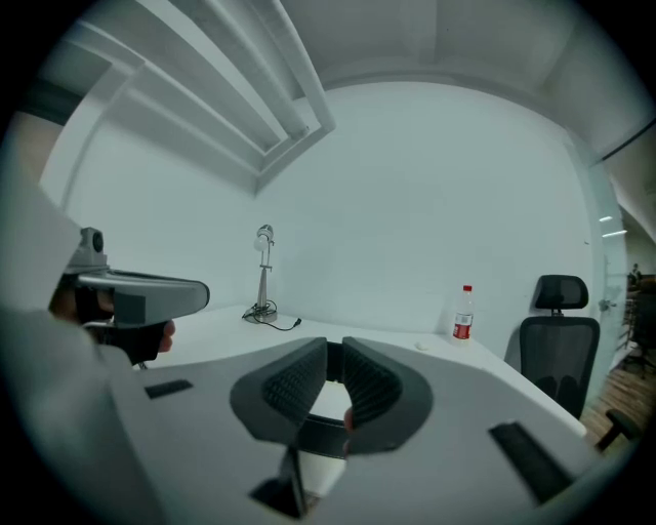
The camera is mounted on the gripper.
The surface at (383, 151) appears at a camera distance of 70.6 cm.
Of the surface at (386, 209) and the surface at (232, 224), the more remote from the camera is the surface at (232, 224).
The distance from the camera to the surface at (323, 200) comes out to 78.6 cm.
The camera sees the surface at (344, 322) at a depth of 70.1 cm.
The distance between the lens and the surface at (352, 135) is 76.9 cm.
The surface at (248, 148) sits 85.3 cm from the camera.
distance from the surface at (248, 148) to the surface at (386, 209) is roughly 100.6 cm
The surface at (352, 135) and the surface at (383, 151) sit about 23.1 cm from each other.
